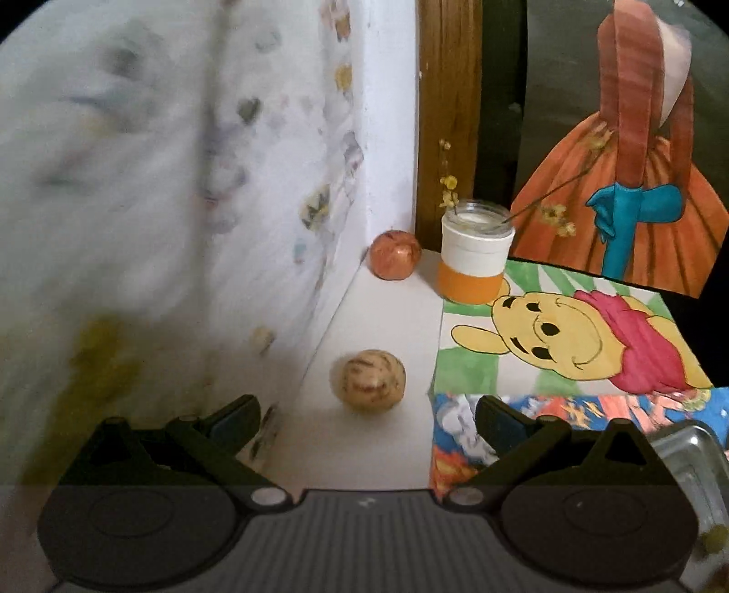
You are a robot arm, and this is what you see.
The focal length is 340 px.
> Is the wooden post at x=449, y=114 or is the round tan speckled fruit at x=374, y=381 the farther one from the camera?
wooden post
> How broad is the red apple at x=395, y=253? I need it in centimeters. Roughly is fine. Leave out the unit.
7
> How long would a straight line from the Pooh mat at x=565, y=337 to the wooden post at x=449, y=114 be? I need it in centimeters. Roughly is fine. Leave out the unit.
30
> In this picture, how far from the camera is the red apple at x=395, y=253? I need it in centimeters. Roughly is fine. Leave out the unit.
40
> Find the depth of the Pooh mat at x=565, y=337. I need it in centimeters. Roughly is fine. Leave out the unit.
34
